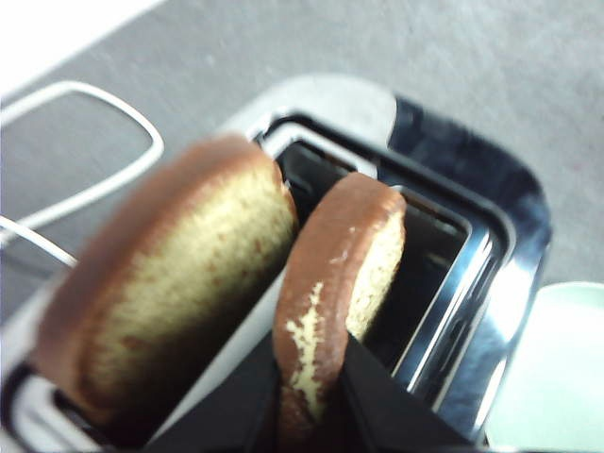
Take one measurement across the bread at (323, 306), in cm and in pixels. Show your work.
True size ≈ 5.3 cm
Opposite edges: (280, 403), (380, 182)
Size in the image = √((380 - 280)² + (403 - 182)²) = 243 px
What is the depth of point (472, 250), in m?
0.173
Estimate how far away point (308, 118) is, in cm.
20.8
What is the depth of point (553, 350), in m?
0.339
